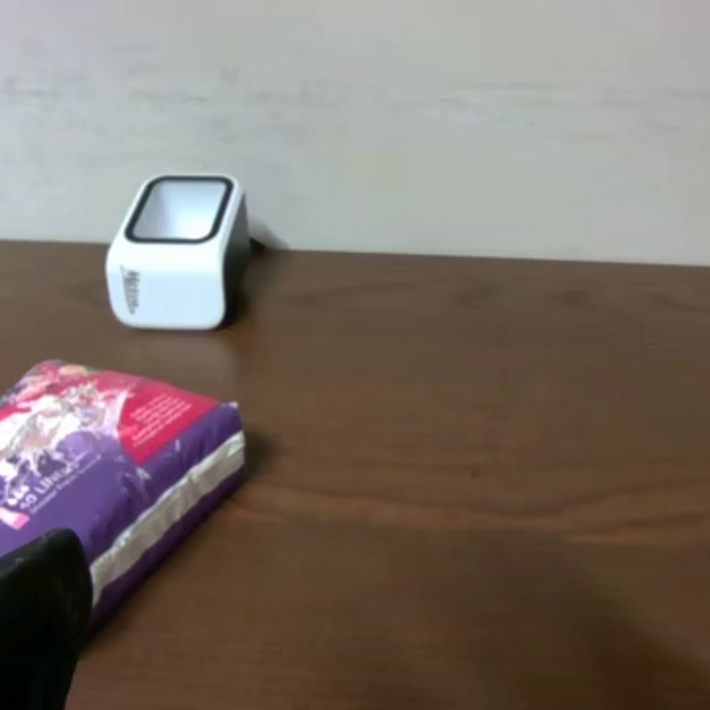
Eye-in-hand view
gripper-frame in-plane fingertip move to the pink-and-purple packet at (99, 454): 0.131 m left and 0.083 m down
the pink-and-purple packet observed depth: 0.274 m
